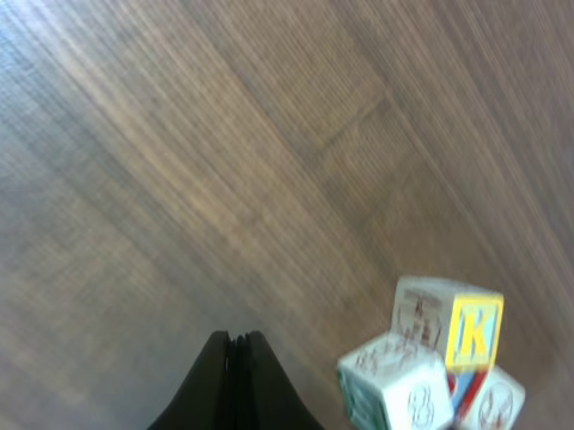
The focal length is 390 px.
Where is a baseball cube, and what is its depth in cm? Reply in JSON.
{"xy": [391, 372], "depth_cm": 14.7}
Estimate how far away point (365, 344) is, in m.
0.172
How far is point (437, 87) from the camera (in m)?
0.178
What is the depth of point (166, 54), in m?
0.131
